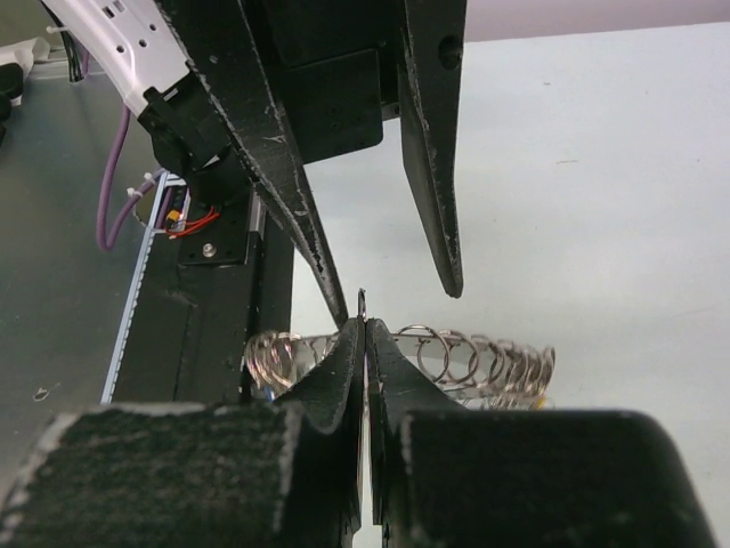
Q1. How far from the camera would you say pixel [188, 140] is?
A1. From where the picture was taken, pixel [188, 140] is about 40.1 centimeters away.

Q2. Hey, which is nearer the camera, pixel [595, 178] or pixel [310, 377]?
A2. Between pixel [595, 178] and pixel [310, 377], the one that comes first in depth is pixel [310, 377].

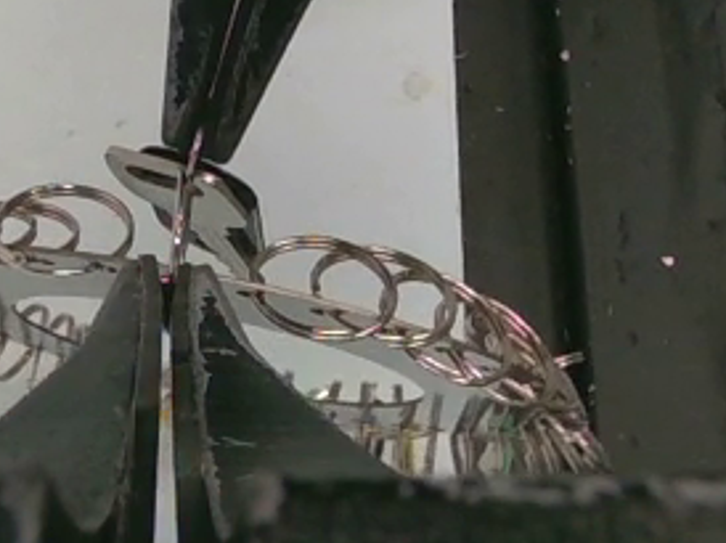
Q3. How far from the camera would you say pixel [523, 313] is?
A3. From where the picture was taken, pixel [523, 313] is about 40.6 centimeters away.

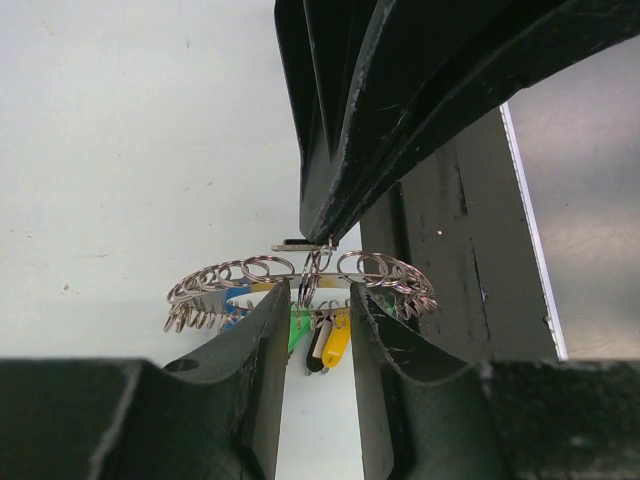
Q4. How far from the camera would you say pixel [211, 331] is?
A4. From where the picture was taken, pixel [211, 331] is about 32.1 centimeters away.

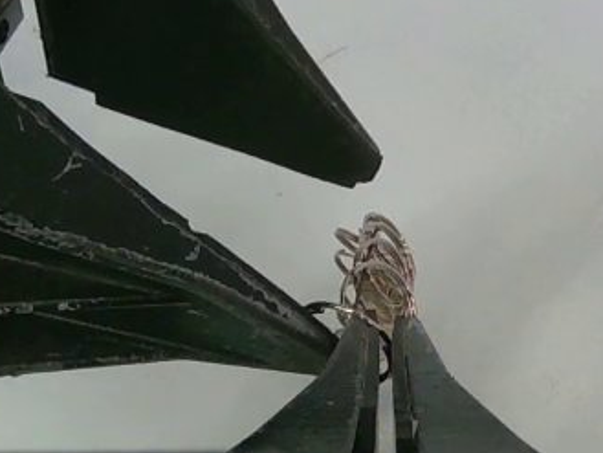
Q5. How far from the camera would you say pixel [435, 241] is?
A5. From where the picture was taken, pixel [435, 241] is about 40.8 centimeters away.

